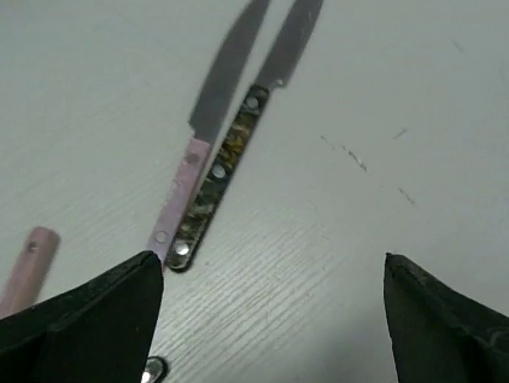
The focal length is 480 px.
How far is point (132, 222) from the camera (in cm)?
25.2
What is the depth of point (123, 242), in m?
0.249
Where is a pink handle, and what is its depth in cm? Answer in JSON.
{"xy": [188, 177], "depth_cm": 25.7}
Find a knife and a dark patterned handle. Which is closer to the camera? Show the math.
Knife: at (294, 32), depth ~ 29.4 cm
Dark patterned handle: at (196, 221), depth ~ 24.9 cm
Comparison: 24.9 < 29.4
Closer: dark patterned handle
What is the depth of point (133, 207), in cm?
25.5
